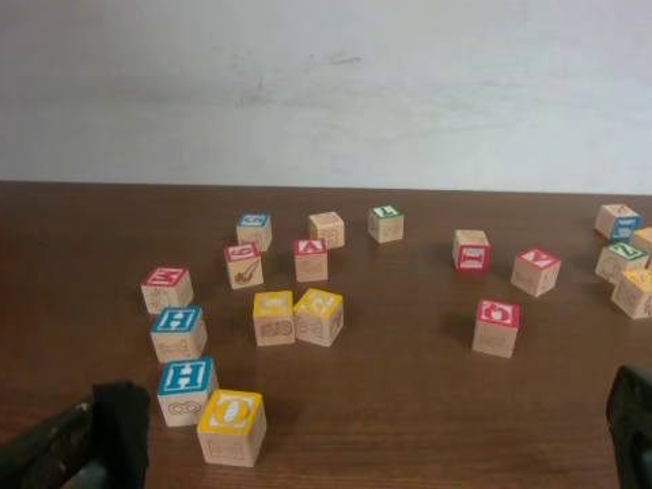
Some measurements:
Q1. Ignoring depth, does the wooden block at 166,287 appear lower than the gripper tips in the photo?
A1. no

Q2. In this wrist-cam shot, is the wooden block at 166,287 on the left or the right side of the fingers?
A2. left

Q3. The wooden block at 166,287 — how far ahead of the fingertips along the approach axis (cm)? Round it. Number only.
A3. 24

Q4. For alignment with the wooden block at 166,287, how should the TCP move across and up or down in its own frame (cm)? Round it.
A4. left 17 / down 12

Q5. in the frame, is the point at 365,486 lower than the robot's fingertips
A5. yes

